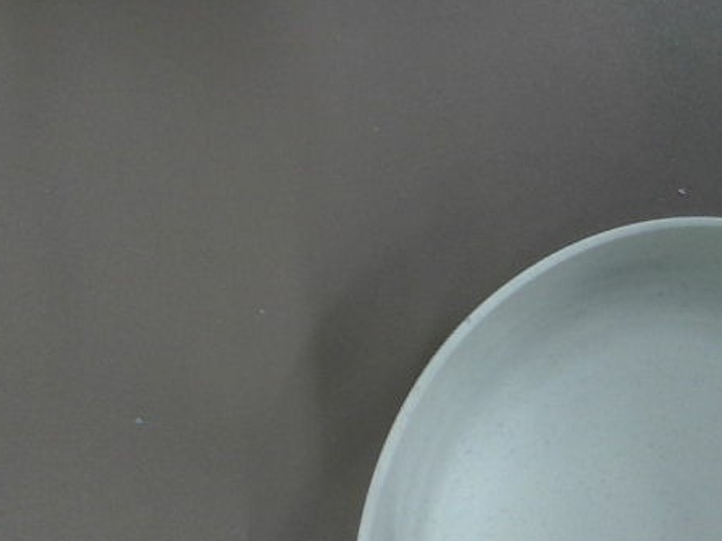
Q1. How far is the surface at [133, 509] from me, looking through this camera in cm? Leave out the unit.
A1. 20.9

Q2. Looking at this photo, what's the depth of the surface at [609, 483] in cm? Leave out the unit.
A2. 22.6

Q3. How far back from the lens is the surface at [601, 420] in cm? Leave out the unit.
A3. 22.9

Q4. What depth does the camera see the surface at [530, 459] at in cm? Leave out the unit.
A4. 22.4

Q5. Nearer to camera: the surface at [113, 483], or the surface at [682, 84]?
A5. surface at [113, 483]

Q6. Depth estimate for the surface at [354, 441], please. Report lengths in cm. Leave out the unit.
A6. 22.1

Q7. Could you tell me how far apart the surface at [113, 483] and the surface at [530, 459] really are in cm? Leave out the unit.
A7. 11.9

